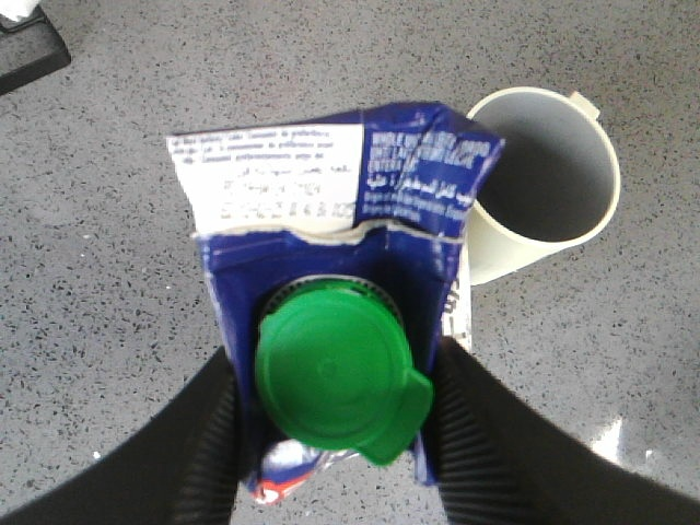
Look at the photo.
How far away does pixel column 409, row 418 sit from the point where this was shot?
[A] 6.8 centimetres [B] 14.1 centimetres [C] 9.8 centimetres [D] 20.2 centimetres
[C]
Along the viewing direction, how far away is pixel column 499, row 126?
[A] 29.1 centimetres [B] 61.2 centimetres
[A]
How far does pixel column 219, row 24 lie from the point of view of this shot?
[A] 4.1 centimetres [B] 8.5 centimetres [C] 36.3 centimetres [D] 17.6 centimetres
[C]
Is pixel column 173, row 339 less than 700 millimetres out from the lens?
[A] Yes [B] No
[A]
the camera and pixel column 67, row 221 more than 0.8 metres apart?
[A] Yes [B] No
[B]
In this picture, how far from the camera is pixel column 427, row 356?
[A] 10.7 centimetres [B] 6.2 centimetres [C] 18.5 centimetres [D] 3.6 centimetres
[A]
